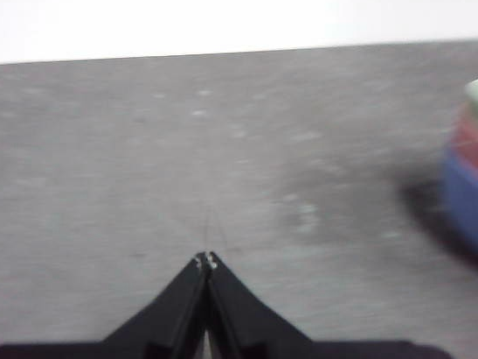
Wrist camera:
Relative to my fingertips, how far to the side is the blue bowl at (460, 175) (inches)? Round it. right: 7
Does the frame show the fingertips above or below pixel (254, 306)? above
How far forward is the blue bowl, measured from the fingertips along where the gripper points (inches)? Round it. 5
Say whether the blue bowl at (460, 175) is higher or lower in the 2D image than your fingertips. higher
